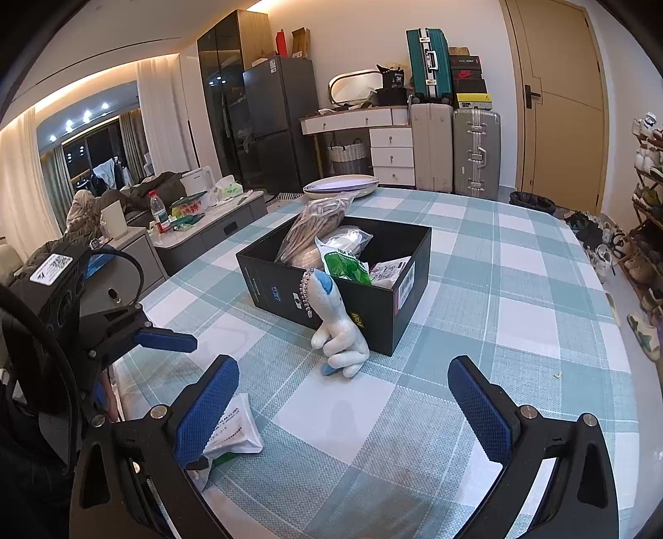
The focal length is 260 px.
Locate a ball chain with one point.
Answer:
(303,294)

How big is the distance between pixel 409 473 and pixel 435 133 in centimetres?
192.6

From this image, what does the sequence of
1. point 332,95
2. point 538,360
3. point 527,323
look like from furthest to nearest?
point 332,95 > point 527,323 > point 538,360

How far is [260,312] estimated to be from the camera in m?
0.290

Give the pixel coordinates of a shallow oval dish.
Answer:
(340,185)

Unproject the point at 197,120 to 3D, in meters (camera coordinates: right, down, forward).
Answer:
(-1.909, -2.171, 2.357)

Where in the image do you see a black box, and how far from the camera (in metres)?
(385, 315), 0.192 metres

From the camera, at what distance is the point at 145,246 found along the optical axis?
0.647 m

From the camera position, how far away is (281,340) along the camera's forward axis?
0.252 metres

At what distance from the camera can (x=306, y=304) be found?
0.785ft

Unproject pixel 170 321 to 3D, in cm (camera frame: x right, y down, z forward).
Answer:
(-24.3, 4.8, 29.4)

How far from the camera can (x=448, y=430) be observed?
155mm

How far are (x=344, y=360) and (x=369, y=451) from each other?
0.072 m

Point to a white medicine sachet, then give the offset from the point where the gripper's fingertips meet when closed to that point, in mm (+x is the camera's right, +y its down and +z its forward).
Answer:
(232, 431), offset (-83, 70, 23)

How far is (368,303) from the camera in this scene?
195 millimetres

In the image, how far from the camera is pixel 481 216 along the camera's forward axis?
0.447 m

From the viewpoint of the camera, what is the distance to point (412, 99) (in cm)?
145.2

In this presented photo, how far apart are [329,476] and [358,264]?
190 millimetres

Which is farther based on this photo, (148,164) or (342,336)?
(148,164)

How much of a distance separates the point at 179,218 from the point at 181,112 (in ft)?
9.033
